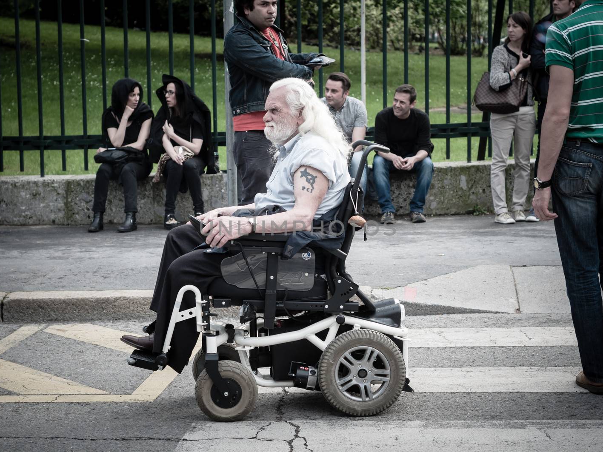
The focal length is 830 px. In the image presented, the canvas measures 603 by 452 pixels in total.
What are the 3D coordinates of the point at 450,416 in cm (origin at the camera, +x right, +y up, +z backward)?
(70, -90, -392)

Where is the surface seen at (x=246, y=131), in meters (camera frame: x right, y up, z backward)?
(-0.42, 0.71, -6.25)

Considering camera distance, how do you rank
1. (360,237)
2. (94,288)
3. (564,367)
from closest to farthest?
(564,367) < (94,288) < (360,237)

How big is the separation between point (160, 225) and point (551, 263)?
4.26 metres

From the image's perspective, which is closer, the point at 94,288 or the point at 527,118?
the point at 94,288

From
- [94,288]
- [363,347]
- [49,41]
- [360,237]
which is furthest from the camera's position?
[49,41]

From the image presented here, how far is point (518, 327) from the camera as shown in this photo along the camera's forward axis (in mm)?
5552

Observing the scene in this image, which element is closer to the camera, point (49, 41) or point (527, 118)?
point (527, 118)

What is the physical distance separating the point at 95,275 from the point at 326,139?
3203 millimetres

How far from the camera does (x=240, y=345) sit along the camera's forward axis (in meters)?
3.96

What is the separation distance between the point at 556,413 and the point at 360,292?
1089 mm

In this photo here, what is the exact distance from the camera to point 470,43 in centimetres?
914

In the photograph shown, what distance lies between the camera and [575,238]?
13.6 feet

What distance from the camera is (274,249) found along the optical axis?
3.89m

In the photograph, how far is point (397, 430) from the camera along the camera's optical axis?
3.75 metres

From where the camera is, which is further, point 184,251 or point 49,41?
point 49,41

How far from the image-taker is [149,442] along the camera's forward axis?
3.63m

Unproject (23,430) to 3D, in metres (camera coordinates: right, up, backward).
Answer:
(-1.28, -0.95, -3.81)

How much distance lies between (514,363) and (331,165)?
168 centimetres

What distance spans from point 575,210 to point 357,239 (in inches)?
159

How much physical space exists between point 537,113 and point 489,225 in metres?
1.46

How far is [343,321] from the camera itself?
399 cm

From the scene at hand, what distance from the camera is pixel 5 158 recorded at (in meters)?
12.7
